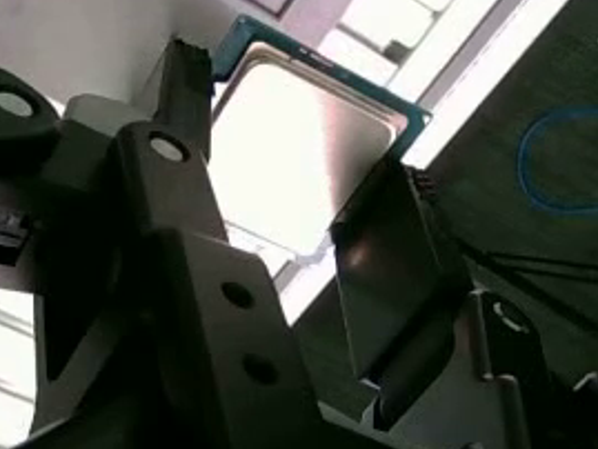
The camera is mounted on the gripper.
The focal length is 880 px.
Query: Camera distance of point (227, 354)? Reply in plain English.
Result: Seen from the camera, point (227, 354) lies at a depth of 8.2cm.
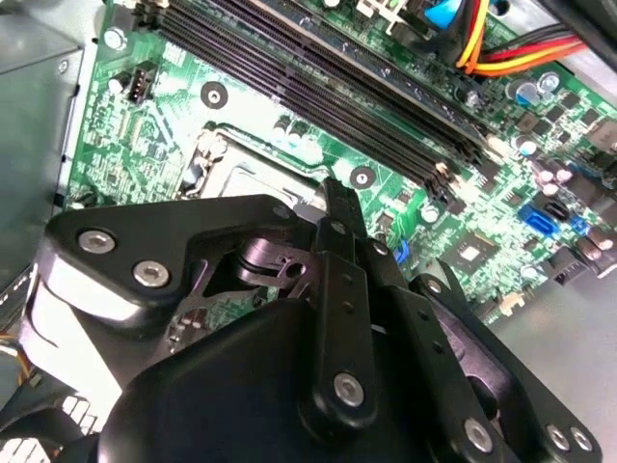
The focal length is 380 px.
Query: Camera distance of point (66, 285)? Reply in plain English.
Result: Seen from the camera, point (66, 285) lies at a depth of 6.6cm.
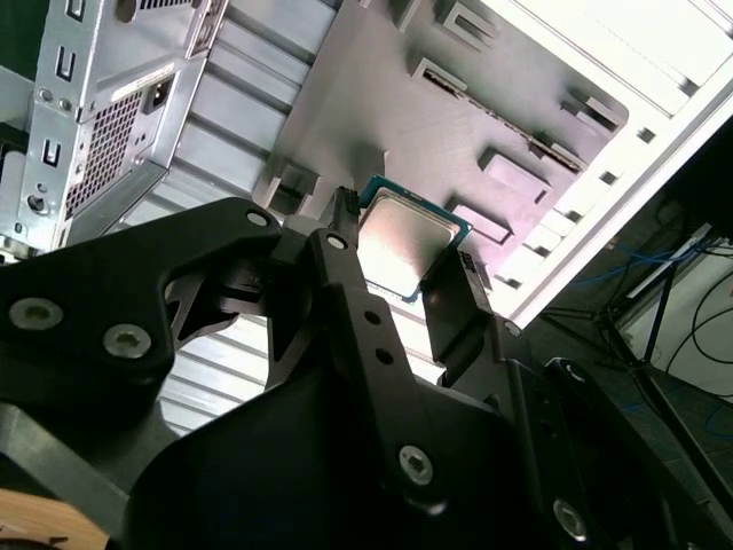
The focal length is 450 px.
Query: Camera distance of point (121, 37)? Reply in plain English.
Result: Seen from the camera, point (121, 37) lies at a depth of 17.3cm.
